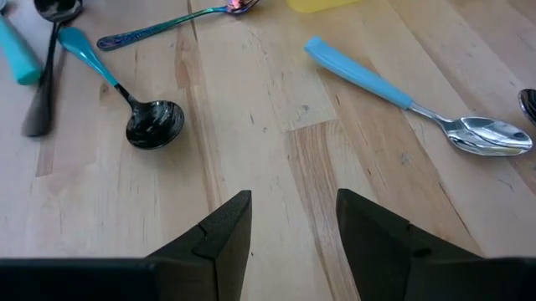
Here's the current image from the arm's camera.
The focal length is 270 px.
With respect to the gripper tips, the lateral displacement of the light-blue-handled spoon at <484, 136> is twelve centimetres to the right.
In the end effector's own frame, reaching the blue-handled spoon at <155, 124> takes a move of nine centimetres to the left, one centimetre up and eight centimetres forward.
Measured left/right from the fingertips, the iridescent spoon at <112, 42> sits sixteen centimetres to the left.
